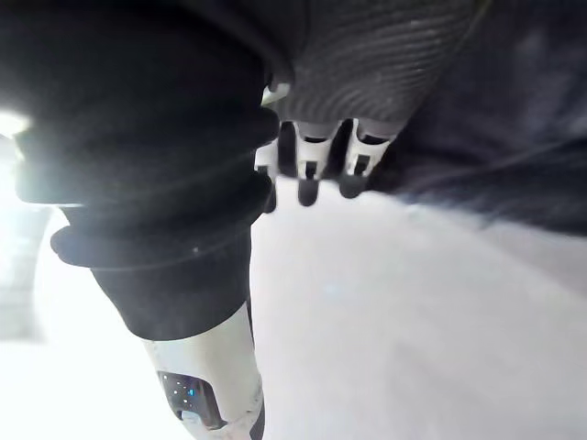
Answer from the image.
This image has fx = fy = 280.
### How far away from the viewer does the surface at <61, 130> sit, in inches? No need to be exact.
5in.

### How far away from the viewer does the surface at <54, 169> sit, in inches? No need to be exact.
5in.

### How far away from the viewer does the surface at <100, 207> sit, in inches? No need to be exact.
5in.

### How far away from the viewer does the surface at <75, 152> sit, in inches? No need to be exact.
5in.

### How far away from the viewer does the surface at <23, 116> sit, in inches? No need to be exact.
4in.

